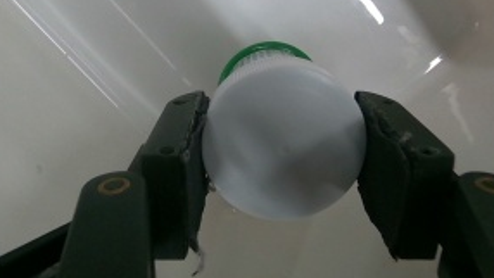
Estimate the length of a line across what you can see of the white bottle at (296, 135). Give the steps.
True size ≈ 3.9 cm
Opposite edges: (204, 128), (364, 141)
Size in pixels = √((364 − 204)² + (141 − 128)²) = 161 px
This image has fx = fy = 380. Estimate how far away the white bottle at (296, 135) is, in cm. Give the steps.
Depth = focal length × true size ÷ size in pixels = 380 × 3.9 ÷ 161 = 9.2 cm
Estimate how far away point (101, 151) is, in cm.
16.2
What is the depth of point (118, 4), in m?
0.164
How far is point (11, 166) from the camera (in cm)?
12.3
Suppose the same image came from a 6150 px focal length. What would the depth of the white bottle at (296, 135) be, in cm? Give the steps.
Depth = focal length × true size ÷ size in pixels = 6150 × 3.9 ÷ 161 = 149.0 cm
